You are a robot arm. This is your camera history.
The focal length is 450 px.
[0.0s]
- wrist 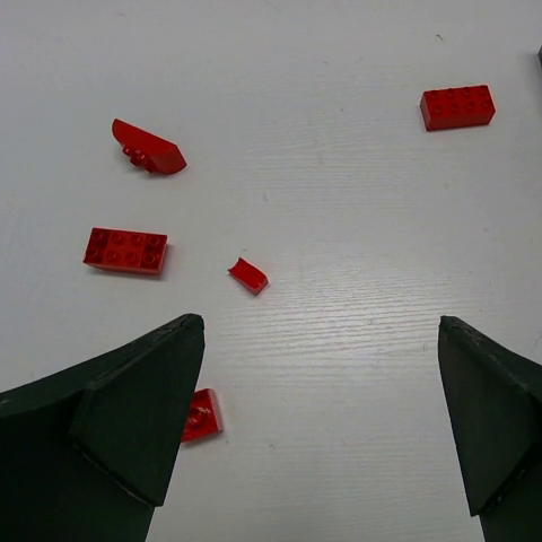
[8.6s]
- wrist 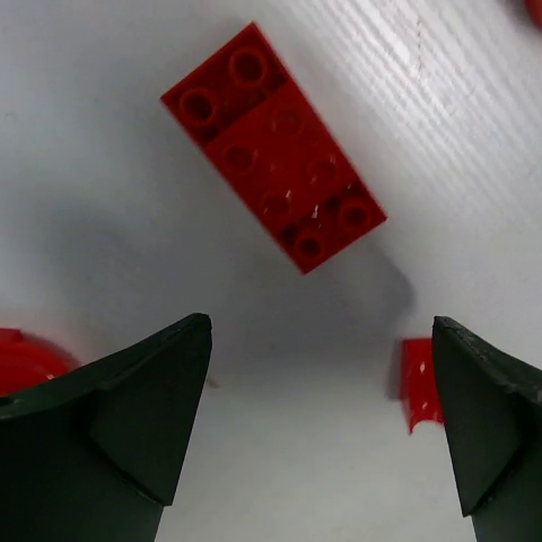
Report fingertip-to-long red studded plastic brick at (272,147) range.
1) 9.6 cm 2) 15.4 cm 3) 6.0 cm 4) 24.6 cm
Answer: 3
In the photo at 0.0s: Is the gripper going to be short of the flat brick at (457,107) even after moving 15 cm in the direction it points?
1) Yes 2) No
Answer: 1
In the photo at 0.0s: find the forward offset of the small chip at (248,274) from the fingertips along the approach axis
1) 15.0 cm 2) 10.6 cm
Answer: 1
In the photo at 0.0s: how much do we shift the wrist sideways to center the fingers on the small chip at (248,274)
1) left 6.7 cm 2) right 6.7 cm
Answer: 1
